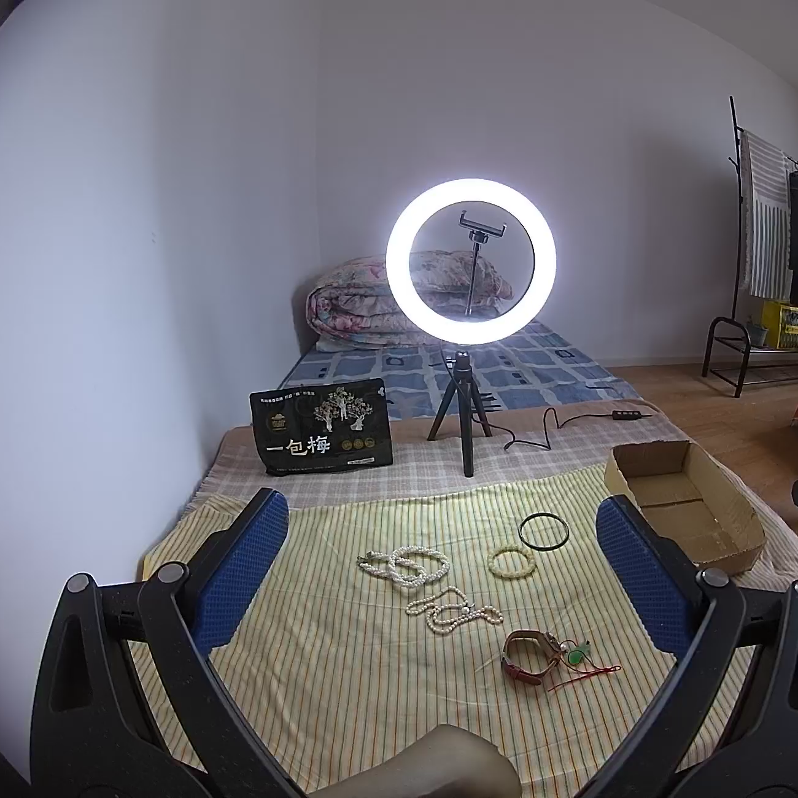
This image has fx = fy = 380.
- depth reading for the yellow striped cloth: 29.9cm
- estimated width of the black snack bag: 15.0cm
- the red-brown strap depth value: 30.8cm
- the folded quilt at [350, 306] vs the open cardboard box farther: The folded quilt
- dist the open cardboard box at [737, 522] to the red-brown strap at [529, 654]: 35.2cm
